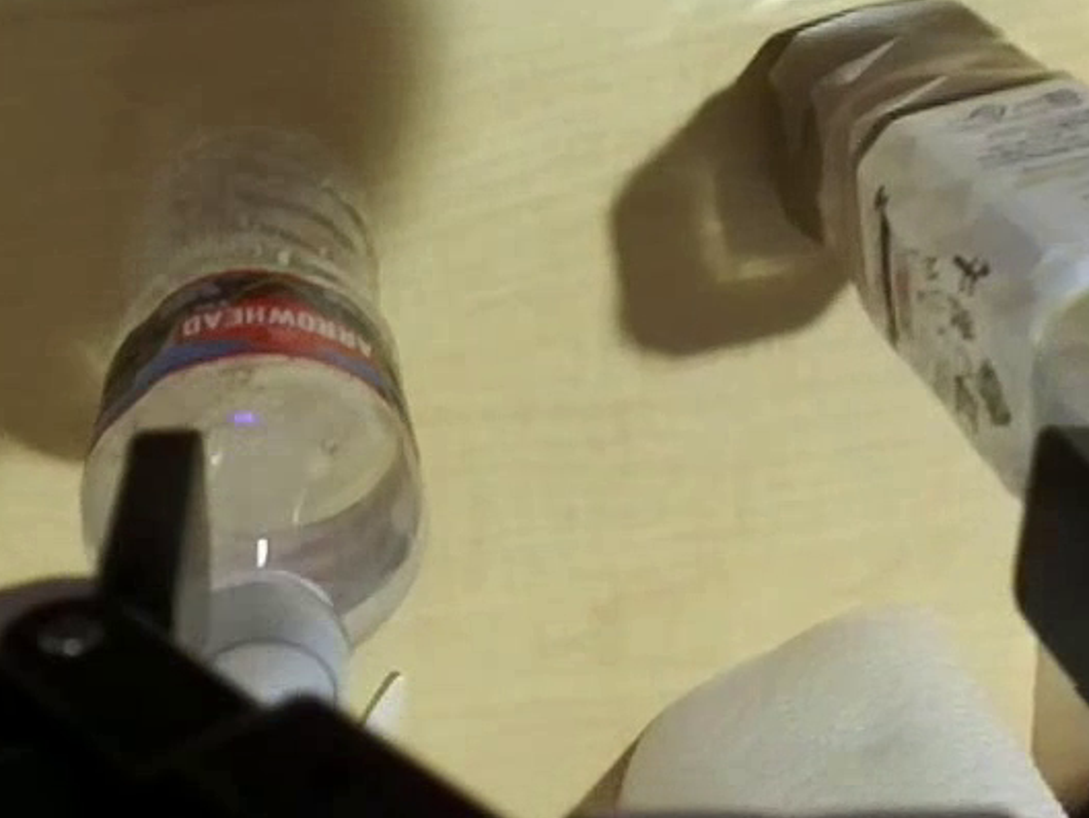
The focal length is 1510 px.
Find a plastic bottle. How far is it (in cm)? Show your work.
Position in the image: (256, 357)
Endpoints: (110, 377), (414, 449)
Span in the image = sqrt((414 - 110)^2 + (449 - 377)^2) = 312 px
True span: about 6.1 cm
Depth = focal length * true span / span in the image = 1510 * 6.1 / 312 = 29.5 cm
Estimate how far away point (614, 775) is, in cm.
51.5
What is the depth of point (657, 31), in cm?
40.0
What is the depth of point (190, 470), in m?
0.14
